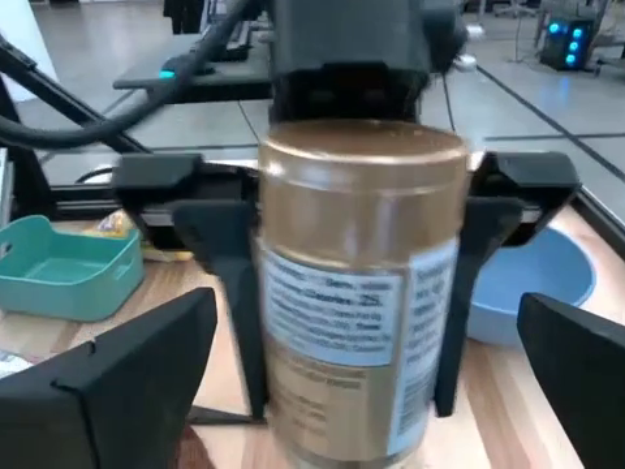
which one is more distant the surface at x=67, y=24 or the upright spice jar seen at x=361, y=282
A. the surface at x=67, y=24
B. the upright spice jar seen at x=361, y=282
A.
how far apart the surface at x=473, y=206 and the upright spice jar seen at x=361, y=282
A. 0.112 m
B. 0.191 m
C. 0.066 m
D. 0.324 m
C.
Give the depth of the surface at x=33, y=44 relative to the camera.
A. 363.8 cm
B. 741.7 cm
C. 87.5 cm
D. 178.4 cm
A.
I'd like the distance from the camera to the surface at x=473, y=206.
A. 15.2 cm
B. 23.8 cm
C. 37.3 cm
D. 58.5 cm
A.
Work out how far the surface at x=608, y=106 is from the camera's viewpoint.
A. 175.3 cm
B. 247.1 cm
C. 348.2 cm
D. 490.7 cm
C.
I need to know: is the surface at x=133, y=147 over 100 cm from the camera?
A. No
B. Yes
A.
